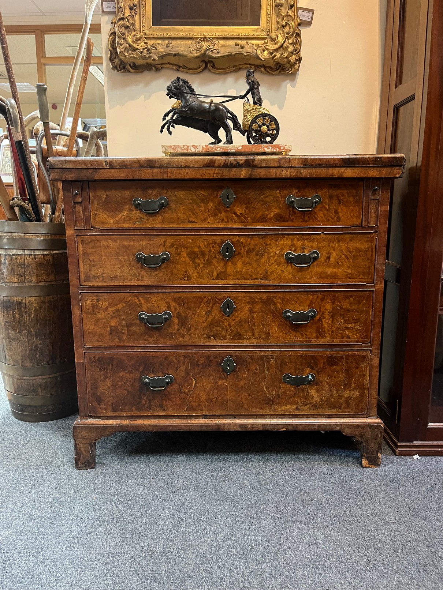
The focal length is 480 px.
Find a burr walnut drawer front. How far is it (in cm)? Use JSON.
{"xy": [226, 258], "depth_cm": 109.4}
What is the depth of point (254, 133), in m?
1.182
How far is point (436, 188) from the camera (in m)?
1.133
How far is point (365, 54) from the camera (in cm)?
139.1
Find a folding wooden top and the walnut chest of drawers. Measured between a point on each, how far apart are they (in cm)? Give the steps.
Folding wooden top: pixel (228, 166), depth ≈ 104.5 cm
Walnut chest of drawers: pixel (226, 294), depth ≈ 110.8 cm
Difference in the image plane ≈ 27.8 cm
Depth difference = 110.8 − 104.5 = 6.3 cm
Distance = √(difference in the image plane² + depth difference²) = √(27.8² + 6.3²) = 28.5 cm
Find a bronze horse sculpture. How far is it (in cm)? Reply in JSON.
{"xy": [198, 112], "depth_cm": 116.6}
